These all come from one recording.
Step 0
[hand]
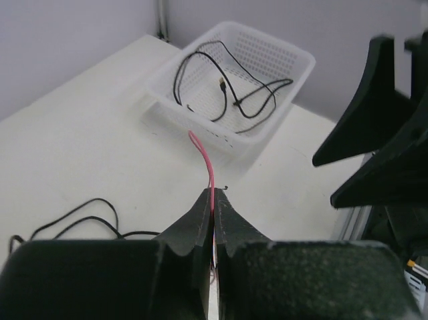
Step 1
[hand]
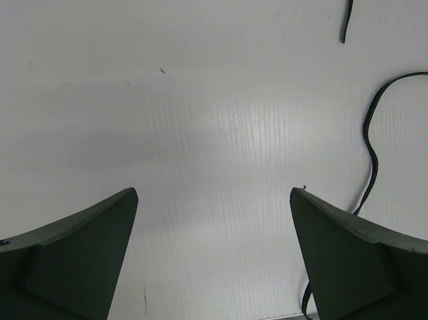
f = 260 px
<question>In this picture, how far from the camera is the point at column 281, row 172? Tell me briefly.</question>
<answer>Depth: 26.1 centimetres.</answer>
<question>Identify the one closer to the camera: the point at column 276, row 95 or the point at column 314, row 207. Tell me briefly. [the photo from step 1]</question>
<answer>Looks like the point at column 314, row 207.</answer>
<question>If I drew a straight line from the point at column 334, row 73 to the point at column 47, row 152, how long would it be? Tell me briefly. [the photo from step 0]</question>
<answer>approx 68.0 centimetres</answer>
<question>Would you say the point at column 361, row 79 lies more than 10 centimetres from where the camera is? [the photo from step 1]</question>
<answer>Yes</answer>
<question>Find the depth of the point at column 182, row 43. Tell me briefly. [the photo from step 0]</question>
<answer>Close to 86.4 centimetres.</answer>
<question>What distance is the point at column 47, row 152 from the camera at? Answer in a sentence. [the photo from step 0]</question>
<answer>The point at column 47, row 152 sits about 55.1 centimetres away.</answer>
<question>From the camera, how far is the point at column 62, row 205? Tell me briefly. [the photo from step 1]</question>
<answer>Approximately 25.1 centimetres.</answer>
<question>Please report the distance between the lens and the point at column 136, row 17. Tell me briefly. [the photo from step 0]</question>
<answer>75.8 centimetres or so.</answer>
